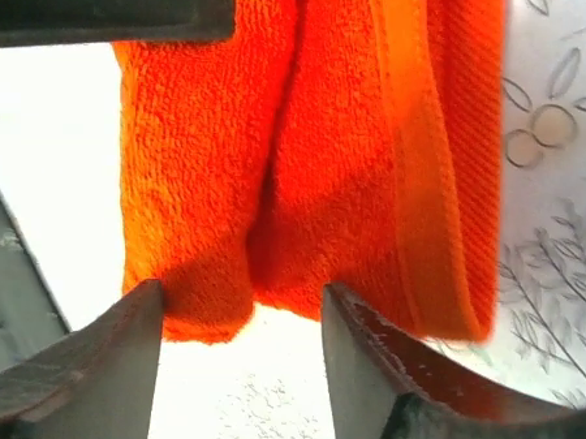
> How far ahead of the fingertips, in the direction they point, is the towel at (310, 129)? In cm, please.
About 3.0 centimeters
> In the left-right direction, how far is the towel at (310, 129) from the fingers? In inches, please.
0.7 inches right
